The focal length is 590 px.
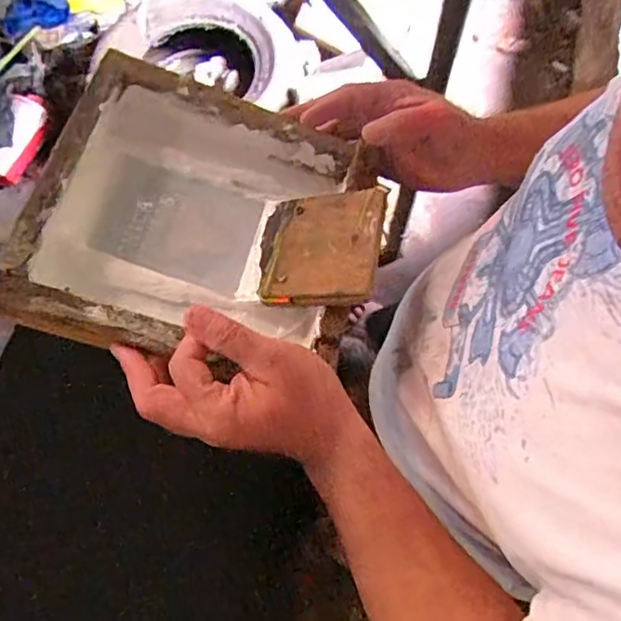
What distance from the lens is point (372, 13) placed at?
99.8 cm

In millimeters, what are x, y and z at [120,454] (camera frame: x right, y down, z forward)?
(-201, 152, 620)

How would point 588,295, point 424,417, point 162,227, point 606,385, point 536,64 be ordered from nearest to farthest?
point 606,385
point 588,295
point 424,417
point 162,227
point 536,64

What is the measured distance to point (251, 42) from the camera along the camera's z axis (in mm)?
1801

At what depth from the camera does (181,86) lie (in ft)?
1.678

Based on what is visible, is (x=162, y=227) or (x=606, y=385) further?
(x=162, y=227)

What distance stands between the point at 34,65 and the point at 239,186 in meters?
1.612

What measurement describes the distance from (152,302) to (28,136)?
153.9cm

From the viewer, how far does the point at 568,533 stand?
0.265 m

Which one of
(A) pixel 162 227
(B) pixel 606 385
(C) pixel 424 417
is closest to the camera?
(B) pixel 606 385

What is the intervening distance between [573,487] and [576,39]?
6.848 feet

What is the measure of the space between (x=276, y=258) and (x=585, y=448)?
291mm

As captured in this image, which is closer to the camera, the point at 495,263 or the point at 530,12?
the point at 495,263

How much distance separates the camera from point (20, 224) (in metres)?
0.431

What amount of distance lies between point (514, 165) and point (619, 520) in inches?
14.81

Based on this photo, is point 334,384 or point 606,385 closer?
point 606,385

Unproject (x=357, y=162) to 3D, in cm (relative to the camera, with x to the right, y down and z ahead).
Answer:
(4.2, -13.2, 52.1)

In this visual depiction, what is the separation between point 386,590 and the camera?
0.375 metres

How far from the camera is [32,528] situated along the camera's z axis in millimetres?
573

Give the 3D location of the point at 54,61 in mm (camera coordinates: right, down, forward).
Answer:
(-802, -779, 1836)

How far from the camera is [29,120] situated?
1.751m

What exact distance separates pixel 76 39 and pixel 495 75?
4.555 ft

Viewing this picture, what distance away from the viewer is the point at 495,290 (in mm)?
386
